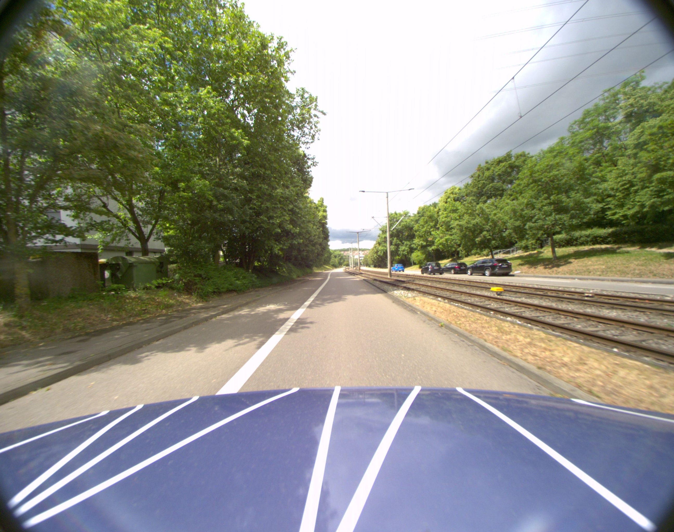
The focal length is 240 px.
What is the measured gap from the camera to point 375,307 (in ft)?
30.1

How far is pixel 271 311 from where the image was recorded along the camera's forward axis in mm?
9271

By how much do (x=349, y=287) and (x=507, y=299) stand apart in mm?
9998

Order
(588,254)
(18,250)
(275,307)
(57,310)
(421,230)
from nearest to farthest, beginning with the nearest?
(18,250) → (57,310) → (275,307) → (588,254) → (421,230)

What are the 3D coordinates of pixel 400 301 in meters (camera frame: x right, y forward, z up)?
(2.61, 9.91, -1.37)

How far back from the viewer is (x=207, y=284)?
36.6ft

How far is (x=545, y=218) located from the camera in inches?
827

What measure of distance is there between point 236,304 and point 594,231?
3332cm

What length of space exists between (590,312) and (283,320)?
9.31 m

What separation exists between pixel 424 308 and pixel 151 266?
34.8 feet

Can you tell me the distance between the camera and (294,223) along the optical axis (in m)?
19.1

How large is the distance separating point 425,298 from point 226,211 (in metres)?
9.47

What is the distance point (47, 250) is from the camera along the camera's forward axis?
525 cm

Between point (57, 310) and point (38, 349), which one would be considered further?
point (57, 310)

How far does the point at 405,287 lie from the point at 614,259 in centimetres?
1577

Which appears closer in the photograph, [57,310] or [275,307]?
[57,310]

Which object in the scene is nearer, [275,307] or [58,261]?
[58,261]

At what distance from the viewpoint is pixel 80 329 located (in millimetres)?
5822

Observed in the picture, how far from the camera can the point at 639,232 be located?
20.1m

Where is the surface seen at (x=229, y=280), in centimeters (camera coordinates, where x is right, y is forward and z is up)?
(-596, 1299, -64)

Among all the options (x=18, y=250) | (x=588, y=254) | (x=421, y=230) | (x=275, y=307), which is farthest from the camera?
(x=421, y=230)

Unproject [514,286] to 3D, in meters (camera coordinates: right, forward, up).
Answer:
(9.99, 13.38, -1.02)

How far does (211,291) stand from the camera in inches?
457
